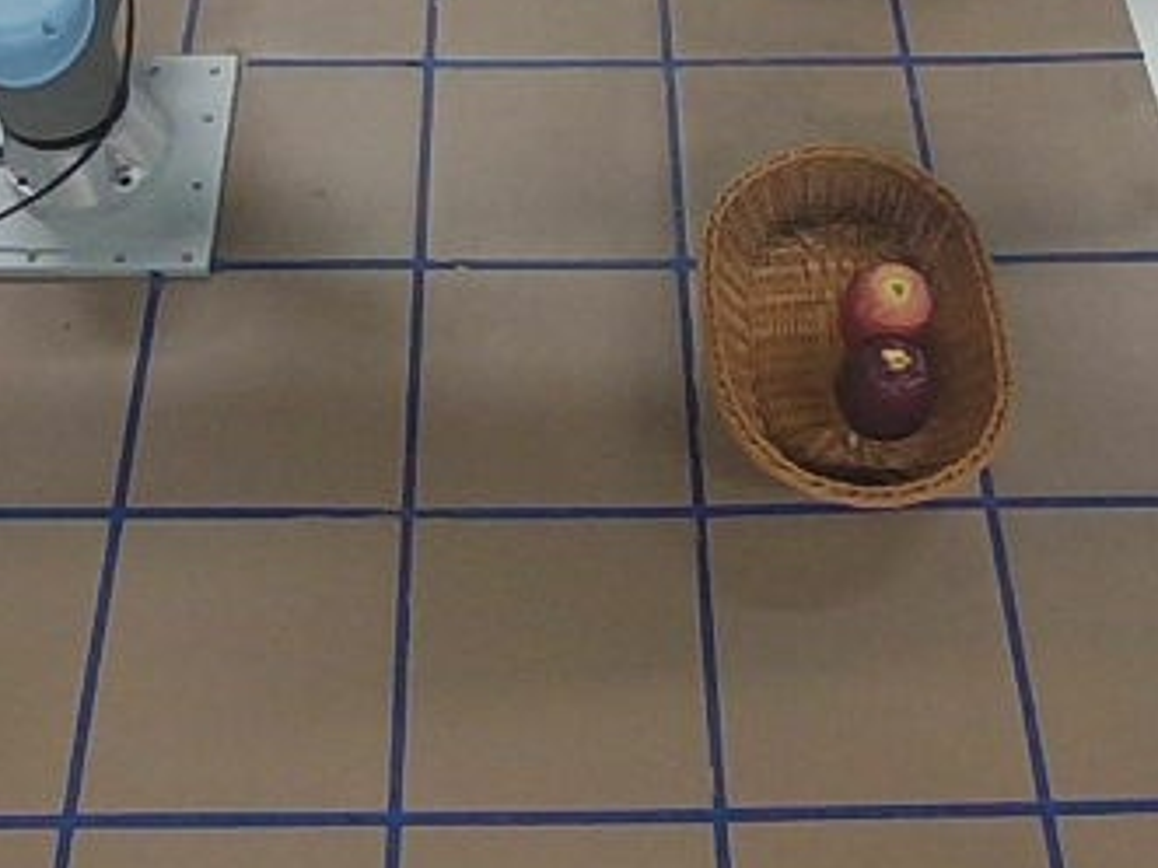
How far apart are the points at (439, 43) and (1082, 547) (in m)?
0.762
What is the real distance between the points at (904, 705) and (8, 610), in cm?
70.2
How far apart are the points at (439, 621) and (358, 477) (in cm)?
14.2
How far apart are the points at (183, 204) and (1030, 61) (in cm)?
84.1
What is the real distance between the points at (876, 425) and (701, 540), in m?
0.169
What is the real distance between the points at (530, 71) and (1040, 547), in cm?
65.0
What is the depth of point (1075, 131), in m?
1.253
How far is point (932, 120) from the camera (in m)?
1.256
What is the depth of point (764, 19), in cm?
132.4
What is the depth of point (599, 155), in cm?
123.9
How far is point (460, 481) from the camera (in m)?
1.076
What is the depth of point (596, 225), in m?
1.200
